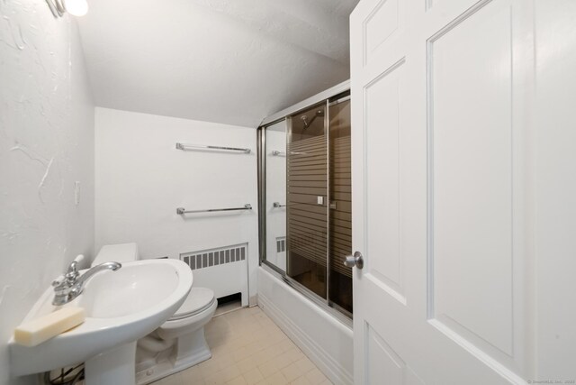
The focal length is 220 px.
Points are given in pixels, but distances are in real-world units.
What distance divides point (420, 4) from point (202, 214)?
1.95m

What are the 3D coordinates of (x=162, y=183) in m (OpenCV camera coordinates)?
(-1.05, -0.08, 1.82)

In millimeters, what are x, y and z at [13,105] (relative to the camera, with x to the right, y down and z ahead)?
(-644, -205, 510)

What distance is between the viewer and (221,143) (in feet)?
6.79

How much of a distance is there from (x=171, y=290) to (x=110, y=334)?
0.37 m

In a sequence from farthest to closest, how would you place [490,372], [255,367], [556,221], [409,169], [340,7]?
[255,367] > [340,7] > [409,169] > [490,372] > [556,221]

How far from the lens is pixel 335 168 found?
152cm

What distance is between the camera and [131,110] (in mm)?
1695

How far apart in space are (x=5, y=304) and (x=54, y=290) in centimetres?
25

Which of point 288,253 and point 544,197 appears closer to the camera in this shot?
point 544,197

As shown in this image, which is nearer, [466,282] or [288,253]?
[466,282]

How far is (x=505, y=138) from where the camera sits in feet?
1.30

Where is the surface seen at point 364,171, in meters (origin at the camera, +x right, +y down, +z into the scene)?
(0.28, -0.08, 0.80)

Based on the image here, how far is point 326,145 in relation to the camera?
5.16ft

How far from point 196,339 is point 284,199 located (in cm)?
128

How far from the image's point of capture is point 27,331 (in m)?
0.48

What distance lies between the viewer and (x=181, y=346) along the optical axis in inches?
58.4

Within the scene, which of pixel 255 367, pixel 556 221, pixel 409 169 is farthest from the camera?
pixel 255 367

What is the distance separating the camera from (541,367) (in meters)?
0.34

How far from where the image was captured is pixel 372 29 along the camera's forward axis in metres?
0.77

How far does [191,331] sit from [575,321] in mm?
1688

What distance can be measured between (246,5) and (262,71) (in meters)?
0.52

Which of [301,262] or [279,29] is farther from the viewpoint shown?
[301,262]
